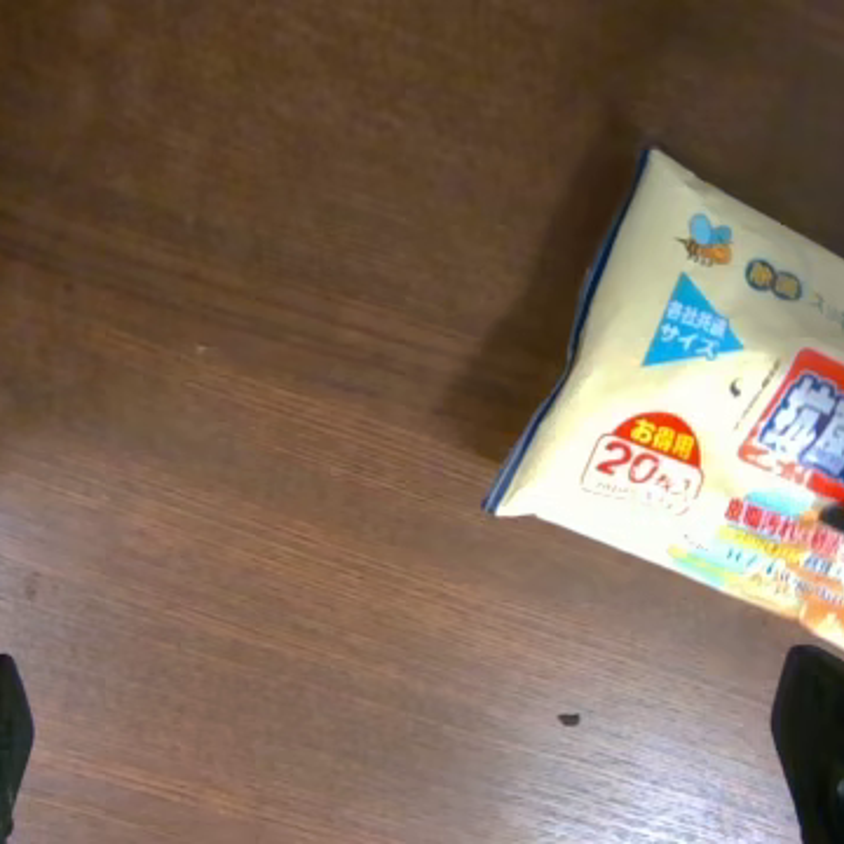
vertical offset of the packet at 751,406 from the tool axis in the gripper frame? 0.035m down
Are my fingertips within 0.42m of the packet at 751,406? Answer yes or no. Yes
